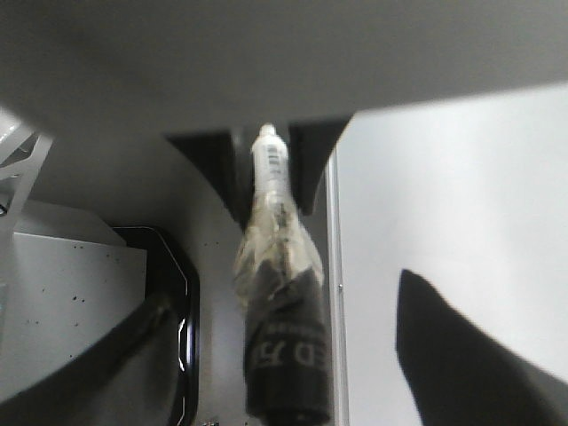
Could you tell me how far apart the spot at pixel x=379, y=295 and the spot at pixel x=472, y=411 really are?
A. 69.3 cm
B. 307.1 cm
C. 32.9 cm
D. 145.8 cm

C.

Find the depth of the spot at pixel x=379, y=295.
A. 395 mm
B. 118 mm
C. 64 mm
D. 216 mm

A.

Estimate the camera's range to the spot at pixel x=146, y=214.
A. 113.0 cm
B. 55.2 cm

A.

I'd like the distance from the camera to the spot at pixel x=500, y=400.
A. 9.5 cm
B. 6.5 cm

B.

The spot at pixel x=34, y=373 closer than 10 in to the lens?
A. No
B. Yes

A.

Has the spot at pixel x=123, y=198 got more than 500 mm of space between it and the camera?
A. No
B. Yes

B.

